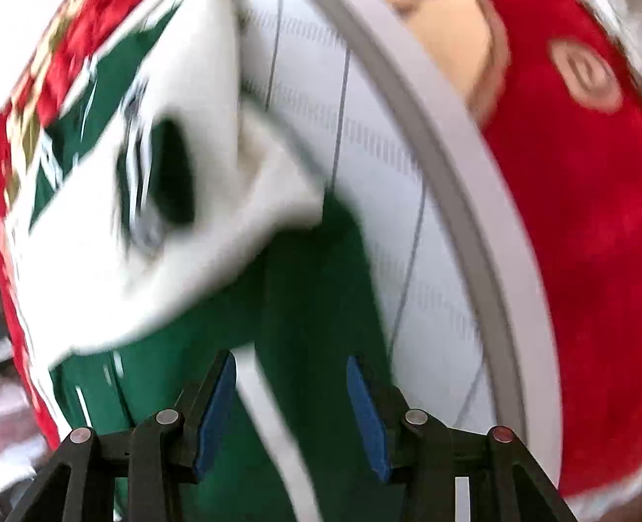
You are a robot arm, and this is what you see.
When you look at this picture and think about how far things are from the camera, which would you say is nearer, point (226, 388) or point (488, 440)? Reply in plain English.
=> Weighing point (226, 388) against point (488, 440) for camera distance, the nearer is point (488, 440).
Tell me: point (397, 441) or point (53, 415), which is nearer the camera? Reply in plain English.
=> Weighing point (397, 441) against point (53, 415) for camera distance, the nearer is point (397, 441).
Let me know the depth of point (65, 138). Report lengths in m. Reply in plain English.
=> Point (65, 138) lies at roughly 0.300 metres from the camera.
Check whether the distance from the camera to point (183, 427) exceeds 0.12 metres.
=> nope
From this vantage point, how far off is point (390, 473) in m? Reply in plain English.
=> The range from the camera to point (390, 473) is 0.060 metres.
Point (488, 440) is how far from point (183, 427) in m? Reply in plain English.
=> The estimated distance from point (488, 440) to point (183, 427) is 0.084 metres.
